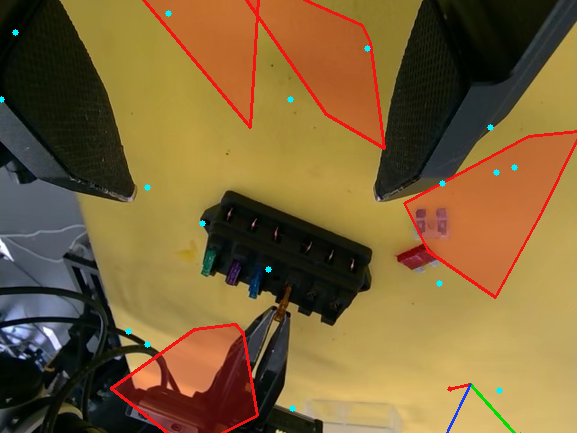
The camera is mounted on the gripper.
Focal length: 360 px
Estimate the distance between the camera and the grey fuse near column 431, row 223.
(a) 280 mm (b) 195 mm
b
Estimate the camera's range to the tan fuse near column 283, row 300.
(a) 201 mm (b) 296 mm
a
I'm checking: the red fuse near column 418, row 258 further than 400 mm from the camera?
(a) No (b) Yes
a
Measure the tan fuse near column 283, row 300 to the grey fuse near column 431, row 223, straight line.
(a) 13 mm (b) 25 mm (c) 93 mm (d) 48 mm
c
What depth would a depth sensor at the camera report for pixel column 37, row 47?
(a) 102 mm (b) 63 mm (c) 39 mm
b
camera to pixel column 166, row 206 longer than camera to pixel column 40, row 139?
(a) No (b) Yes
b
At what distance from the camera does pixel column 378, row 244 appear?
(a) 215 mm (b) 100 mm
a
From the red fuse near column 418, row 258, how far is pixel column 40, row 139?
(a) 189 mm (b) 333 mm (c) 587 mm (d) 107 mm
a
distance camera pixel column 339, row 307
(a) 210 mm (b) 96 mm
a
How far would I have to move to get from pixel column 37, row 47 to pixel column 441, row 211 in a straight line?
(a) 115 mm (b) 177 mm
b
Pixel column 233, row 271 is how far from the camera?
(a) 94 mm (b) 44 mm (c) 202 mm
c
